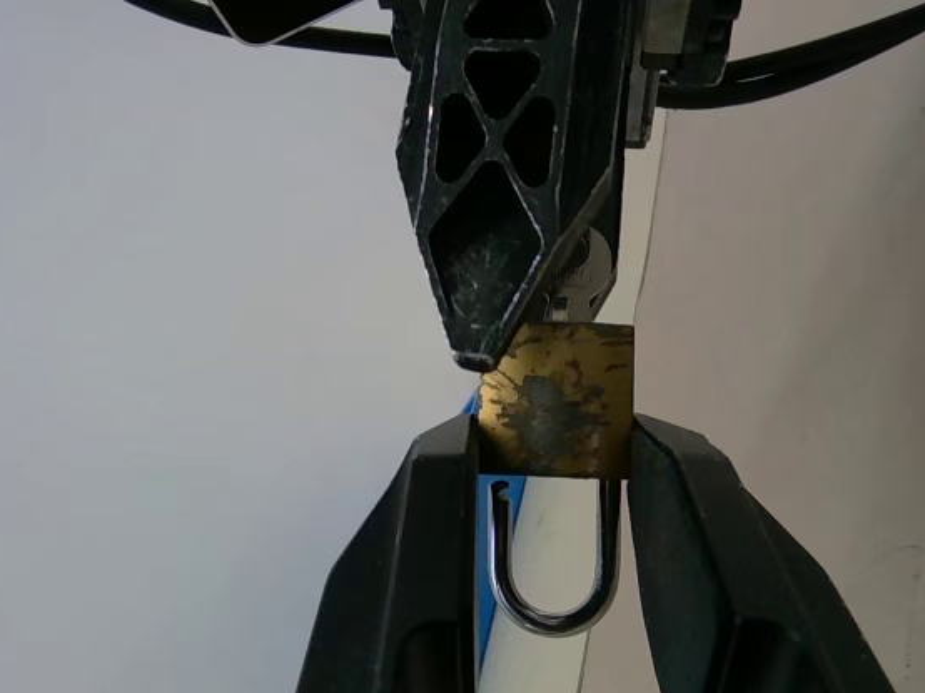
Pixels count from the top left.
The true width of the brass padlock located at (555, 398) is 2.4 cm.
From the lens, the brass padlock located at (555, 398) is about 10.1 cm away.
